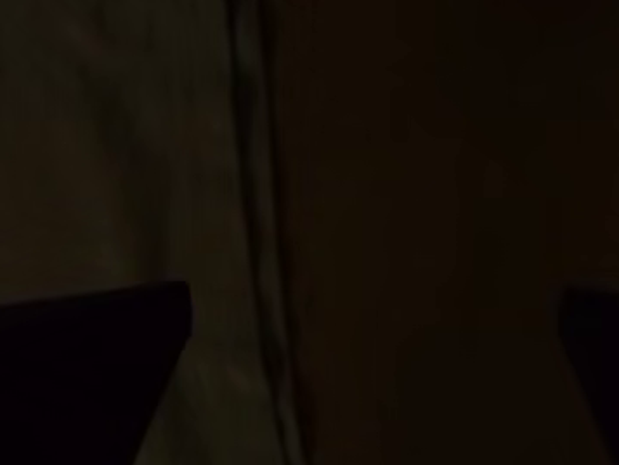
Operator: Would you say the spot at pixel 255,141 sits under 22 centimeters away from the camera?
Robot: Yep
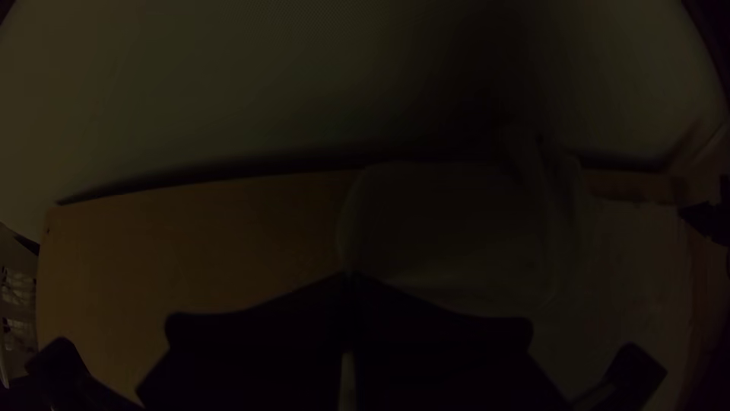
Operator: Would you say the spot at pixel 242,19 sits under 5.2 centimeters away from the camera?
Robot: Nope
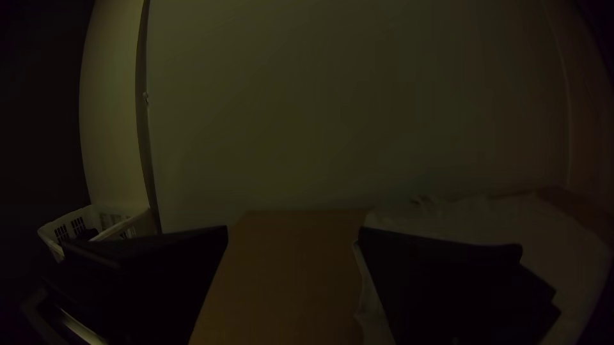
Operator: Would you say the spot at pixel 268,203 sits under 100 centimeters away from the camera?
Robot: Yep
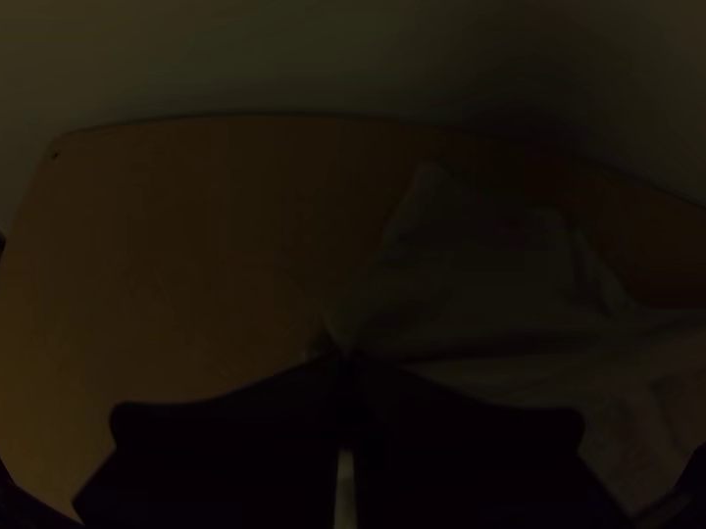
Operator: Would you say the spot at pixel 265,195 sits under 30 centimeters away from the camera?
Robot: Yep
